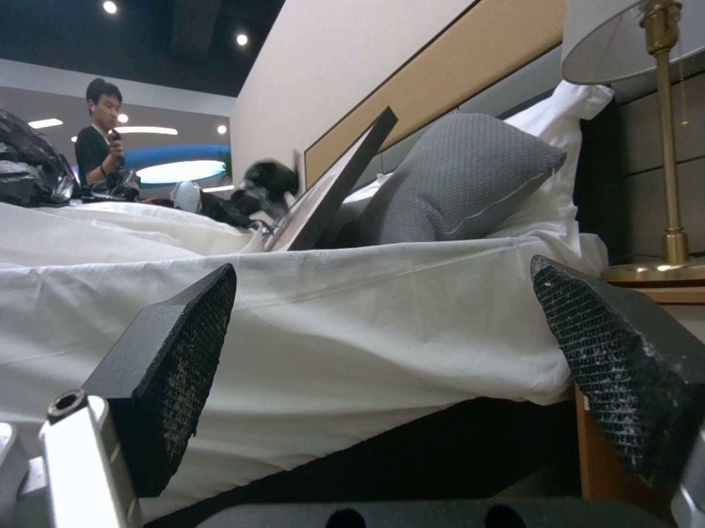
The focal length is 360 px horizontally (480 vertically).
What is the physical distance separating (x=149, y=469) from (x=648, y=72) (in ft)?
3.470

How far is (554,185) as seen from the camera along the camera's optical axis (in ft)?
2.595

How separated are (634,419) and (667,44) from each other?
828mm

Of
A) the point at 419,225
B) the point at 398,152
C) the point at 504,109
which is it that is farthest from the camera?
the point at 398,152

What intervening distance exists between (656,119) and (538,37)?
0.393 meters

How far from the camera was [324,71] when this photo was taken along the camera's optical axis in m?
2.206

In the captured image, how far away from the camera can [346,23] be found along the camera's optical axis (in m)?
1.959

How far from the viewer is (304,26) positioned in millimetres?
2405

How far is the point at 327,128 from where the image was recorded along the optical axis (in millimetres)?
2199

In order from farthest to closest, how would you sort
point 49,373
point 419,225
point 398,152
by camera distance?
1. point 398,152
2. point 419,225
3. point 49,373

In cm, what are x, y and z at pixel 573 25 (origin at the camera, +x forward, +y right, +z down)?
(67.3, 41.4, -33.7)

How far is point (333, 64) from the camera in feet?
6.876

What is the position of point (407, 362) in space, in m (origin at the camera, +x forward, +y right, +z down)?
(0.423, 0.063, 0.088)

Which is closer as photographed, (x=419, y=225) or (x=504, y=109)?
(x=419, y=225)

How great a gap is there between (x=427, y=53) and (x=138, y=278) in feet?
4.458

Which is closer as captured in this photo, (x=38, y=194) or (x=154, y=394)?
(x=154, y=394)

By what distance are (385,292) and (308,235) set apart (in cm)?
26.1

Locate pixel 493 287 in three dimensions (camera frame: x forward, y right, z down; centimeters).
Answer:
(51.8, 20.1, 2.7)

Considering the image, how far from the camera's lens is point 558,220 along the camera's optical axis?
753mm

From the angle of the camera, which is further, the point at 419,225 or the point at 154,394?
the point at 419,225

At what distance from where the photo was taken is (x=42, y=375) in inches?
12.34

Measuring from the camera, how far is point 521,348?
1.728ft

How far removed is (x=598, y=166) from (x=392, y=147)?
0.936 metres
